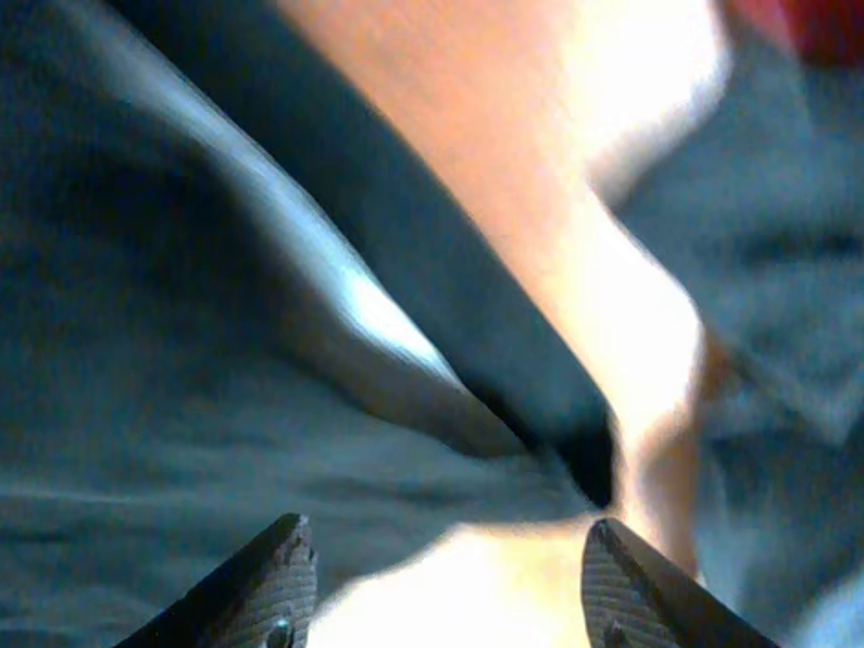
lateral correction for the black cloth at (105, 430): 8.9 cm to the left.
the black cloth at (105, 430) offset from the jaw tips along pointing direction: 5.7 cm.
